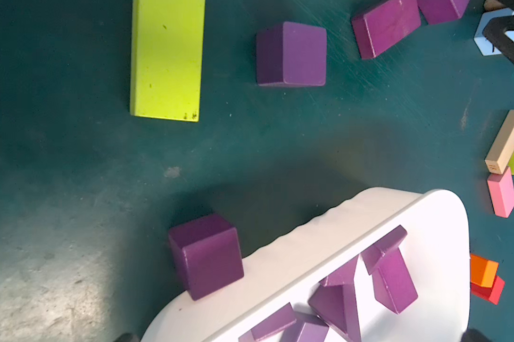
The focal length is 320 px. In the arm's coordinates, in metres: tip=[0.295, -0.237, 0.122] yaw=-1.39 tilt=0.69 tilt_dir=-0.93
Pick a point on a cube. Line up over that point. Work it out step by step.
Cube: pixel (206, 256)
Where the gripper would land: (203, 243)
Offset right in the image ≈ 0.002 m
Offset up in the image ≈ -0.006 m
Image right, in the arm's axes = (cos(yaw), sin(yaw)) = (cos(-1.39), sin(-1.39)) = (0.180, -0.984)
Image up, in the arm's axes = (-sin(yaw), cos(yaw)) = (0.984, 0.180)
Move = offset right × image right + offset up × image up = 0.002 × (0.180, -0.984) + (-0.006) × (0.984, 0.180) = (-0.006, -0.003) m
Target = tip + move = (0.295, -0.237) + (-0.006, -0.003) = (0.289, -0.240) m
Distance to move = √((-0.006)² + (-0.003)²) = 0.007 m
Already lined up (within 0.02 m)? 0.007 < 0.02, so yes
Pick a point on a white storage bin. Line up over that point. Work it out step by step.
White storage bin: pixel (414, 341)
Where the gripper would land: (203, 243)
Offset right in the image ≈ 0.180 m
Offset up in the image ≈ -0.133 m
Image right, in the arm's axes = (cos(yaw), sin(yaw)) = (cos(-1.39), sin(-1.39)) = (0.180, -0.984)
Image up, in the arm's axes = (-sin(yaw), cos(yaw)) = (0.984, 0.180)
Move = offset right × image right + offset up × image up = 0.180 × (0.180, -0.984) + (-0.133) × (0.984, 0.180) = (-0.098, -0.201) m
Target = tip + move = (0.295, -0.237) + (-0.098, -0.201) = (0.197, -0.438) m
Distance to move = √((-0.098)² + (-0.201)²) = 0.224 m
Already lined up (within 0.02 m)? 0.224 ≥ 0.02, so no
